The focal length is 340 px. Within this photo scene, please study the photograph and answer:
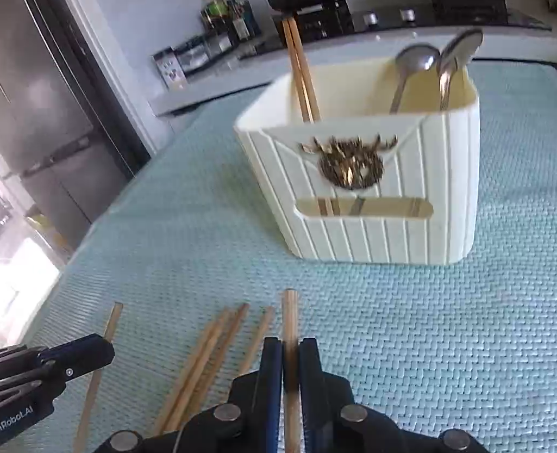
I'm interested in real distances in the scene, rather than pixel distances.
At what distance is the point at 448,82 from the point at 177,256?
0.313 m

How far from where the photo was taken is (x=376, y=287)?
0.243 metres

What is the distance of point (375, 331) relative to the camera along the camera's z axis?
0.214 meters

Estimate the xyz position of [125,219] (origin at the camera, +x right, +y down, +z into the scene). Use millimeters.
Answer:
(-234, -15, 475)

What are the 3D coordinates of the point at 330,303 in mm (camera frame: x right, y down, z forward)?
(39, 58, 246)

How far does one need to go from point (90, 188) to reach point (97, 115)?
375 millimetres

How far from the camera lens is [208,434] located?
64 mm

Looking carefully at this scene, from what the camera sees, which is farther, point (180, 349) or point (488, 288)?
point (180, 349)

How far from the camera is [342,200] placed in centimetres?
22.5

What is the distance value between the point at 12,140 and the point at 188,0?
36.35 inches

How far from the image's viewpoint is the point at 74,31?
0.622 meters

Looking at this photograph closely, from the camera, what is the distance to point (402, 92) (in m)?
0.252

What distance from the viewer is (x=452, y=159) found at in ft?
0.565

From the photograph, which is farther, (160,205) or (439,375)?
(160,205)

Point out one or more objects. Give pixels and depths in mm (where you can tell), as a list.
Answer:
- cream ribbed utensil holder (375, 209): 220 mm
- dark fridge (22, 73)

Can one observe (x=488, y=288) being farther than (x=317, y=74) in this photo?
No

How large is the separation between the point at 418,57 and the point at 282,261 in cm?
21.7

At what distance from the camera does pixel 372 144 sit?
0.606 feet
